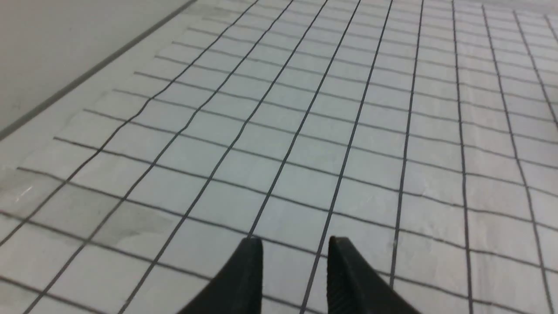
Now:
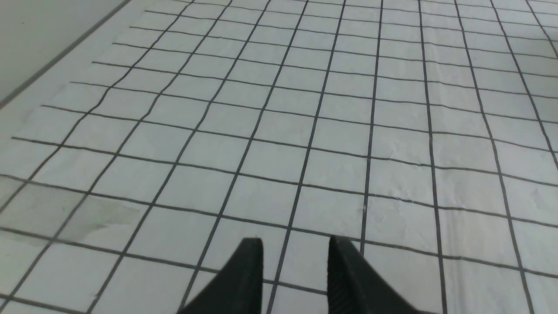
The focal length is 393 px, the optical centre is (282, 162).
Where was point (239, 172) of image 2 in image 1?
[270, 194]
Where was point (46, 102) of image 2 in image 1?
[89, 107]
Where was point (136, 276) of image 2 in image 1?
[164, 287]
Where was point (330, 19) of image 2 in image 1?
[366, 52]
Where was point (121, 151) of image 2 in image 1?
[158, 162]
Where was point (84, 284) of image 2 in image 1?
[113, 289]
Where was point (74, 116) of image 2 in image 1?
[114, 123]
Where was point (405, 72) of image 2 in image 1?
[440, 111]
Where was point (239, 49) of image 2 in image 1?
[276, 73]
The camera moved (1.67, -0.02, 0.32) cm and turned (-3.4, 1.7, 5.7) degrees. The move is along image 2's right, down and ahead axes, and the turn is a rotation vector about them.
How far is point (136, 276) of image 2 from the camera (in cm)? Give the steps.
In image 1: (164, 287)
Lens distortion: small
Corrected for the turn = (164, 287) rotated by (3.4, -1.7, -5.7) degrees = (165, 274)
Disparity in x = 165 − 136 = 29 px
Pixels from centre = 165 − 282 = -117 px
Depth = (focal length × move right − pixels from centre × move ahead) / disparity = (393 × 1.67 − (-117) × 0.32) / 29 = (656.31 − (-37.44)) / 29 = 693.75 / 29 = 23.9 cm
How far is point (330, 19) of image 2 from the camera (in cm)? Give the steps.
In image 1: (366, 52)
Lens distortion: small
Corrected for the turn = (366, 52) rotated by (3.4, -1.7, -5.7) degrees = (343, 20)
Disparity in x = 343 − 330 = 13 px
Pixels from centre = 343 − 282 = 61 px
Depth = (focal length × move right − pixels from centre × move ahead) / disparity = (393 × 1.67 − 61 × 0.32) / 13 = (656.31 − 19.52) / 13 = 636.79 / 13 = 49.0 cm
